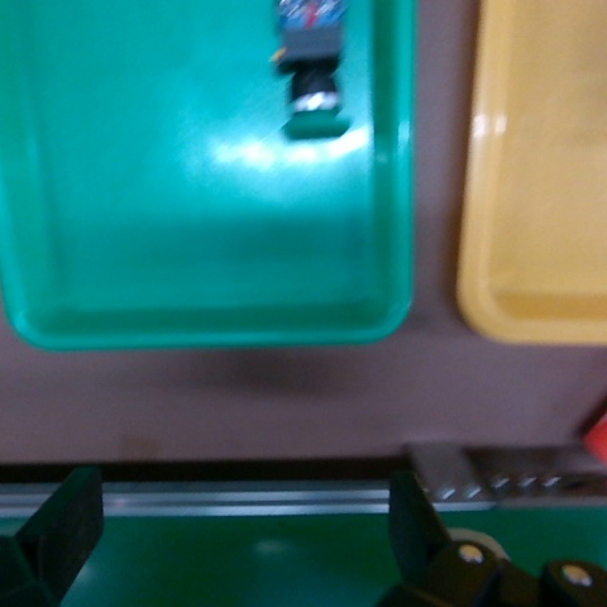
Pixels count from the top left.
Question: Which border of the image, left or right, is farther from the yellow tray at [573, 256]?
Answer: Left.

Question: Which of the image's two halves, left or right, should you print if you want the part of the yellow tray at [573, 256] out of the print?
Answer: Left.

